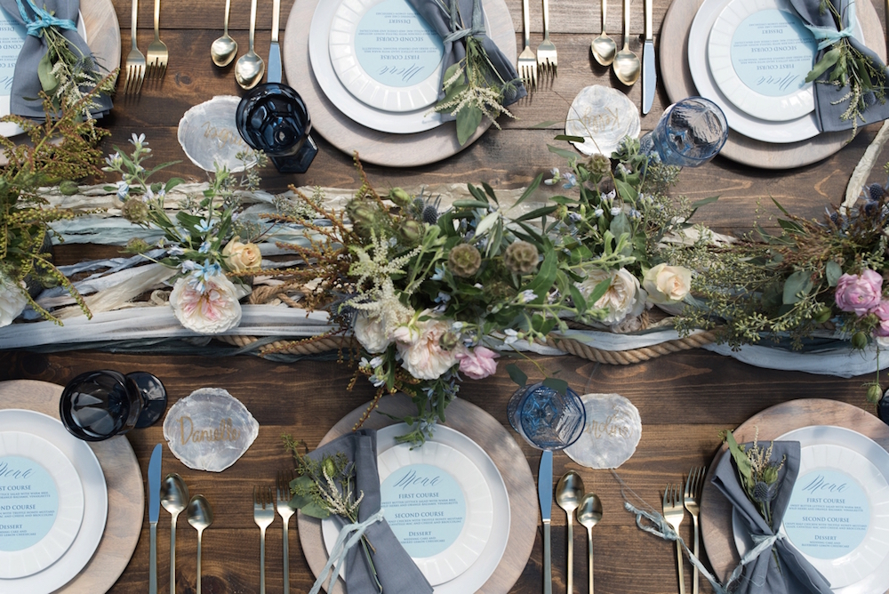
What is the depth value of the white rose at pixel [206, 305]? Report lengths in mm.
Around 871 millimeters.
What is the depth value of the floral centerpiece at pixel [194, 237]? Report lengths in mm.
Around 877 millimeters.
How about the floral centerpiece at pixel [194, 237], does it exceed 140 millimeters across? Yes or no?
Yes.
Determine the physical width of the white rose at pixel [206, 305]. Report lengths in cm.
Around 9.0 centimeters.
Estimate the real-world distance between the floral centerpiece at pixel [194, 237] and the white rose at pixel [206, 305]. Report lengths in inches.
Around 3.5 inches.
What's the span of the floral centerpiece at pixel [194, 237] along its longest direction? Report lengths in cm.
Around 26.9 centimeters.
